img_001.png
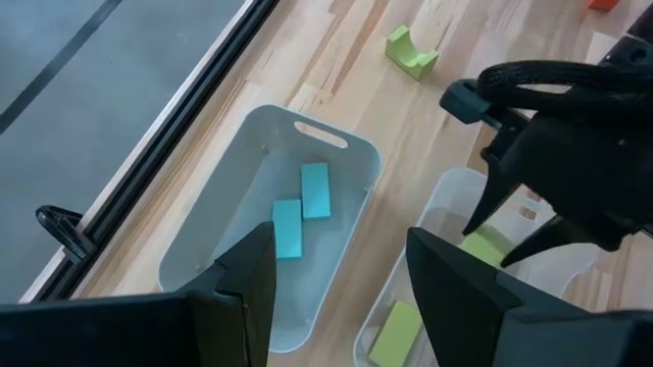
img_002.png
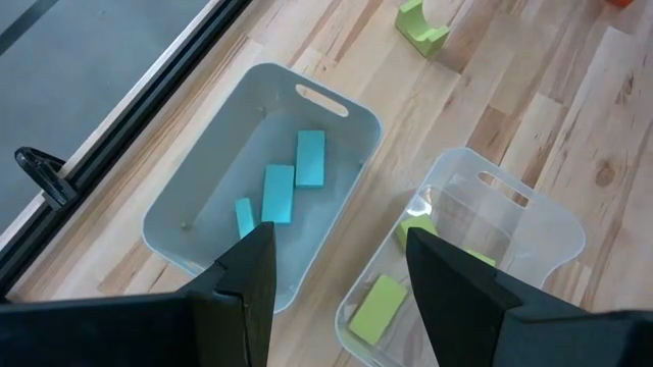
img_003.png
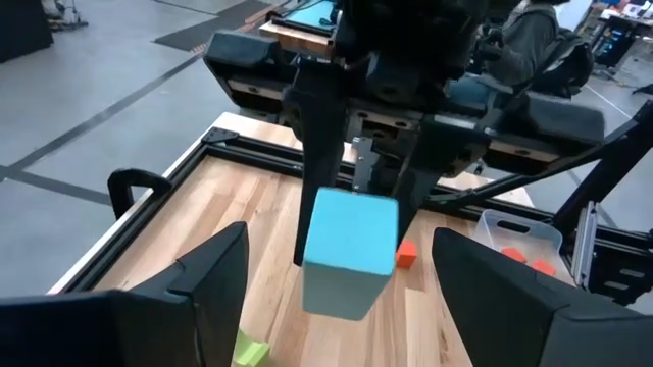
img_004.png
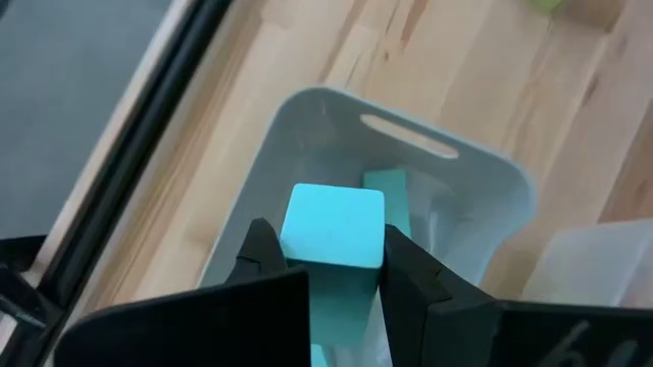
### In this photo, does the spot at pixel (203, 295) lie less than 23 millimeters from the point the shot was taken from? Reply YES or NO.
NO

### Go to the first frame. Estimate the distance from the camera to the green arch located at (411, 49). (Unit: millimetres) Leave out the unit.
421

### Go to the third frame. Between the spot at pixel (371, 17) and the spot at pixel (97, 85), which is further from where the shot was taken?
spot at pixel (97, 85)

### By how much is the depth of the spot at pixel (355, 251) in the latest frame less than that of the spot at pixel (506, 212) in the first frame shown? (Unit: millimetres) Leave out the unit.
249

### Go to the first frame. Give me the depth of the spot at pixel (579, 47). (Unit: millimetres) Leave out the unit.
432

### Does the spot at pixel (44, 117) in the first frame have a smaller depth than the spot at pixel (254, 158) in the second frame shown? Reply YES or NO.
NO

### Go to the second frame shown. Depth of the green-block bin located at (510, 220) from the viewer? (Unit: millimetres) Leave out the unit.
353

